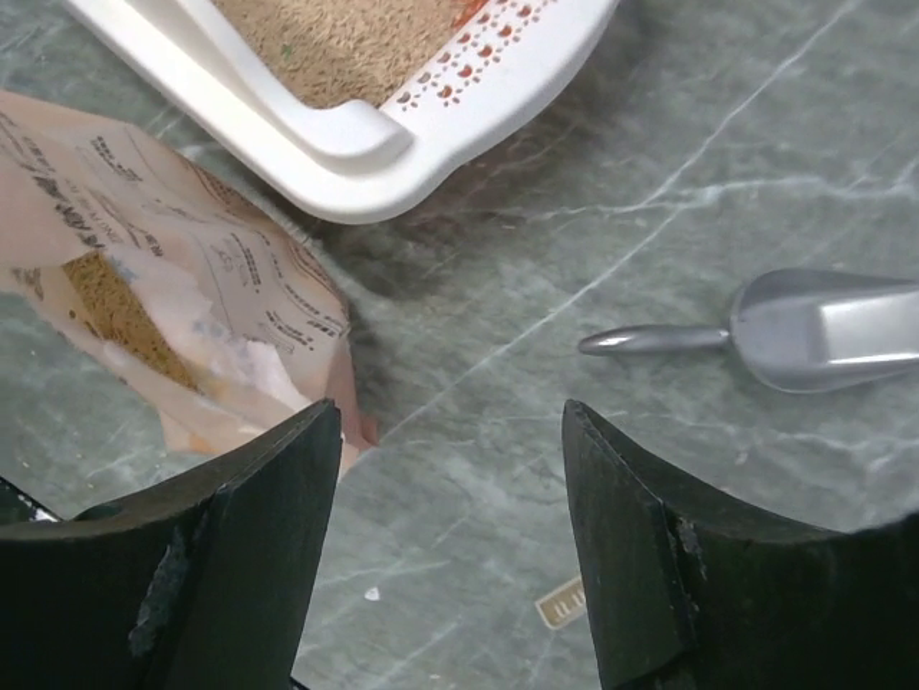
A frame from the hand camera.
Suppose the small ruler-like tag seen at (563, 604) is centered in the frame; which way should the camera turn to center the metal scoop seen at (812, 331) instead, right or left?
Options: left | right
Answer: right
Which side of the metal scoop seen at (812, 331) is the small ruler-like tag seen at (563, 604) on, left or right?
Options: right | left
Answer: left
